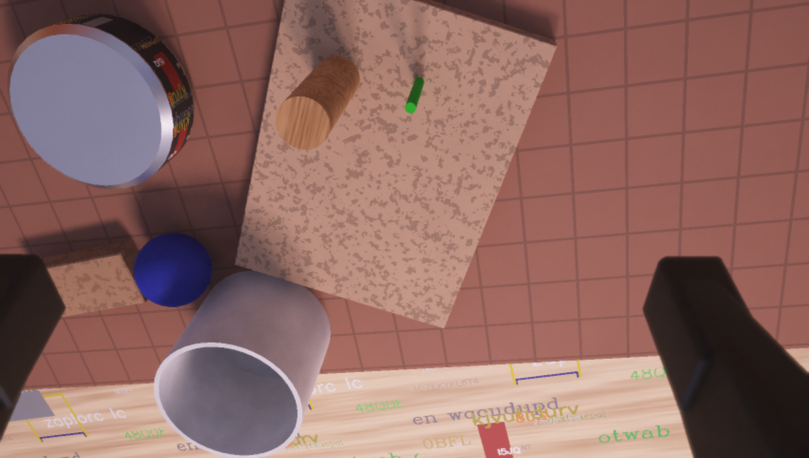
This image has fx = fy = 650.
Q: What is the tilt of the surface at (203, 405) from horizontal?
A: 90°
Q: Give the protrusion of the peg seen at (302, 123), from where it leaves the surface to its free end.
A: 7.0 centimetres
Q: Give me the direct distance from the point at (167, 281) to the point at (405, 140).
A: 15.1 centimetres
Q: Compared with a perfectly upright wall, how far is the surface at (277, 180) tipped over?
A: 90°
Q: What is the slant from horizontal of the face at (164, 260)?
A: 48°
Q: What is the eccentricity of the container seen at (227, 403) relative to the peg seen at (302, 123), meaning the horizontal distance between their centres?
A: 17.3 centimetres
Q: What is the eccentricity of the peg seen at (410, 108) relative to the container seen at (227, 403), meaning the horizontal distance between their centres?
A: 19.0 centimetres
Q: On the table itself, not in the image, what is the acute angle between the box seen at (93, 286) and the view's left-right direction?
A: 15°
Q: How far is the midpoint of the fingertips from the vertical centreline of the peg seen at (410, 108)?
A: 3.4 centimetres
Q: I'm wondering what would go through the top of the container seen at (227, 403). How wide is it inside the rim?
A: 7.7 centimetres
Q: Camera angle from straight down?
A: 29°
